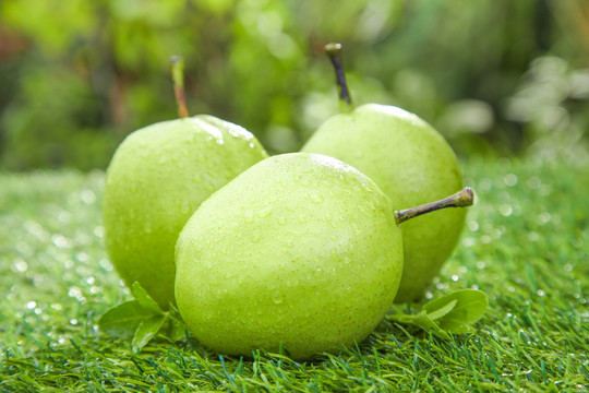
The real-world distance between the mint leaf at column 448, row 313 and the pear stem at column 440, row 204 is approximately 39 mm.
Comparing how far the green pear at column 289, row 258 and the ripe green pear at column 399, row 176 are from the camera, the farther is the ripe green pear.
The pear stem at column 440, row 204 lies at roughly 306 mm from the camera.
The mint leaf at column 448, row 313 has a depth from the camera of 312 mm.
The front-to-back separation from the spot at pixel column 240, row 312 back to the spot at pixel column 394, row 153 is 53 mm.
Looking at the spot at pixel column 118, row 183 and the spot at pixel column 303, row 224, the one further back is the spot at pixel column 118, row 183.
